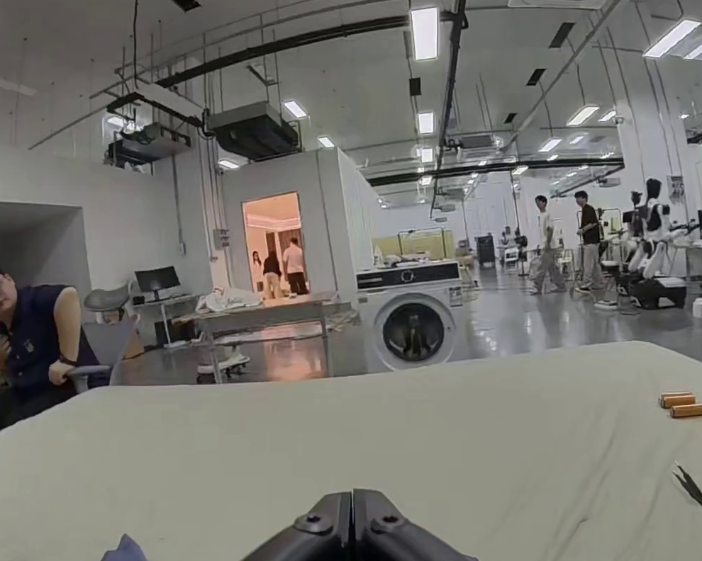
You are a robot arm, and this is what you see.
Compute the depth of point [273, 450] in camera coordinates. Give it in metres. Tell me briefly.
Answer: From where the picture was taken, point [273, 450] is about 0.726 m away.
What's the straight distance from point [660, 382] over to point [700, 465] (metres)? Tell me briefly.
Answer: Measured point to point, point [660, 382] and point [700, 465] are 0.377 m apart.
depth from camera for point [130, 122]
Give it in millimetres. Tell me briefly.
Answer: Relative to the camera, point [130, 122] sits at a depth of 5967 mm.
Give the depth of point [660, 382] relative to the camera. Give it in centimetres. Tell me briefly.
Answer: From the viewpoint of this photo, point [660, 382] is 71.1 cm away.
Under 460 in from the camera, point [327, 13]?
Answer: Yes
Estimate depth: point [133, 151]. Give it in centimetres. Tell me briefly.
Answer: From the lens, point [133, 151] is about 602.2 cm away.
